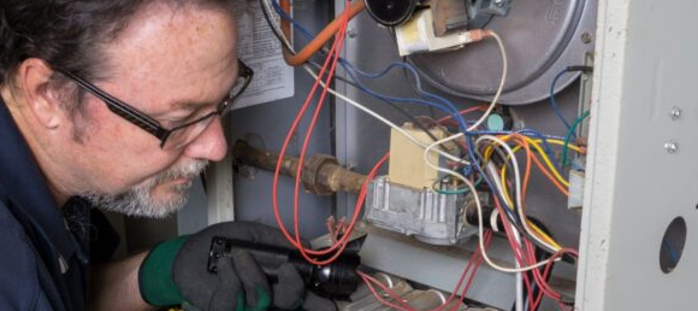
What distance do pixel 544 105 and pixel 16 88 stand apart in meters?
0.65

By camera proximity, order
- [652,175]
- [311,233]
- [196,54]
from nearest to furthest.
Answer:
[652,175] → [196,54] → [311,233]

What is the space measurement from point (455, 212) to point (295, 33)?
0.43 metres

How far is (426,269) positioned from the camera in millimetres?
1270

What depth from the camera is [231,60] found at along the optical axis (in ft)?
3.29

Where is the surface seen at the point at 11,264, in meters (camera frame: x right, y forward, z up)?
(-0.34, 0.84, -0.11)

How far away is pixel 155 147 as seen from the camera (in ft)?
3.31

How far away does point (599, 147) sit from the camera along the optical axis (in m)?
0.74

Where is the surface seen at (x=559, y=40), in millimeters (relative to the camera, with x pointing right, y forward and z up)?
(246, 992, 134)

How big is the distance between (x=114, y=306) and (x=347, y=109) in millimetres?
496

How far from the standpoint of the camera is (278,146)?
135 cm

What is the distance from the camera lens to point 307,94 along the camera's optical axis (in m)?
1.37

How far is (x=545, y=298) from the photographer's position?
1110 millimetres

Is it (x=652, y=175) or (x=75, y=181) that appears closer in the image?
(x=652, y=175)

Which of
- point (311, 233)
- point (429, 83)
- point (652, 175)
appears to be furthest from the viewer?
point (311, 233)

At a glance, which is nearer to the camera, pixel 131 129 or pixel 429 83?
pixel 131 129

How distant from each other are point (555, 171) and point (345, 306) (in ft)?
1.30

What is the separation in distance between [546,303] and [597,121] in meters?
0.44

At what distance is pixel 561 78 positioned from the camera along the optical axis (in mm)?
1017

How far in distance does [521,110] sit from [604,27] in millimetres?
402

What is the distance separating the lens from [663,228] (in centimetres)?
81

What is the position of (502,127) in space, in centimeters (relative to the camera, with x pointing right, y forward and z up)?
(20, 111, 4)

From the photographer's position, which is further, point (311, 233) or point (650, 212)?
point (311, 233)
